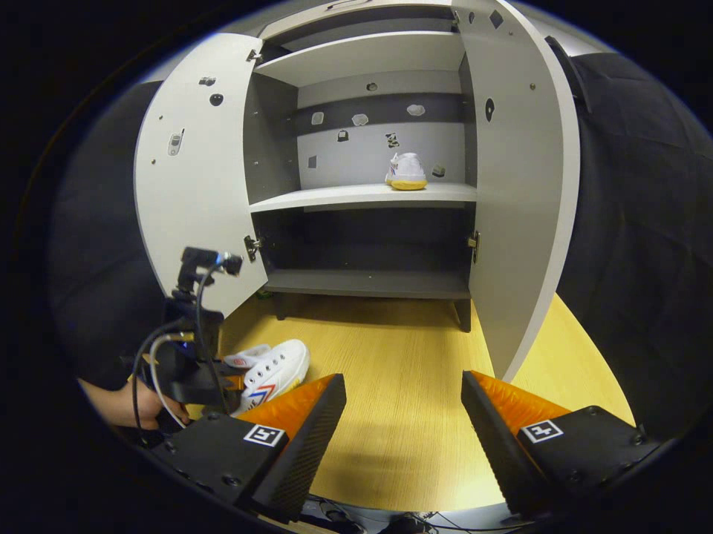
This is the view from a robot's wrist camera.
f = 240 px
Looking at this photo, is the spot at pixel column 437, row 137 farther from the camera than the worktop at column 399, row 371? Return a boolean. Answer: true
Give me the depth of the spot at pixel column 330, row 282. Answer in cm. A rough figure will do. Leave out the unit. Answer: 52
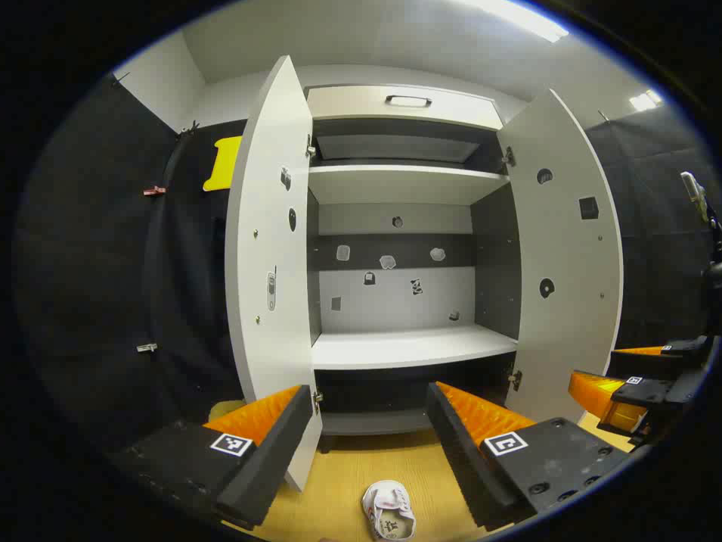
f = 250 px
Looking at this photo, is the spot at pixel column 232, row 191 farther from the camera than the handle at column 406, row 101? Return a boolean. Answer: false
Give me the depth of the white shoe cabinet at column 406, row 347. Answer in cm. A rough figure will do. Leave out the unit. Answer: 51
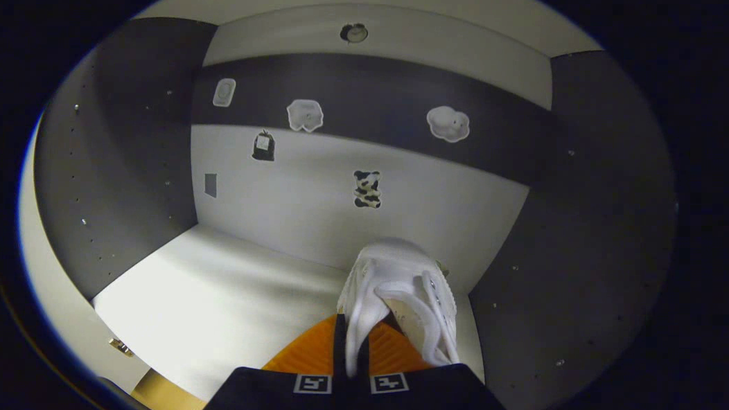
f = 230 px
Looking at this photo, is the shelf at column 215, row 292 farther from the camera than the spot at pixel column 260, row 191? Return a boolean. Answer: false
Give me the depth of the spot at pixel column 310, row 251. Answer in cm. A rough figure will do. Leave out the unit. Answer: 31
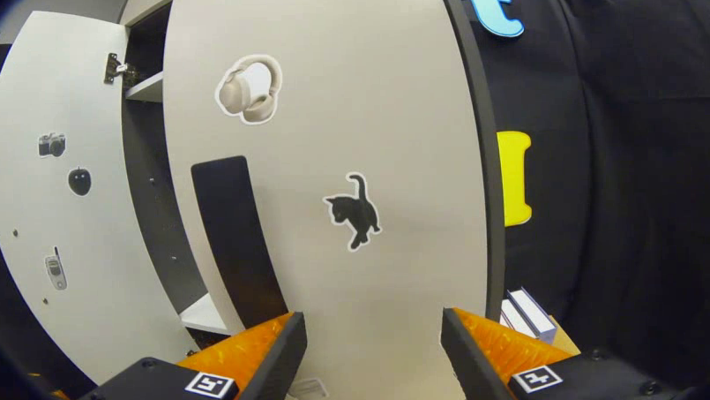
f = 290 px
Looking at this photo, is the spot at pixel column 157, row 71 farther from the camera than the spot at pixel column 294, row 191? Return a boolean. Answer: true
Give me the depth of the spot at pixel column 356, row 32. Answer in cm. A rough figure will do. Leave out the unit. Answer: 21
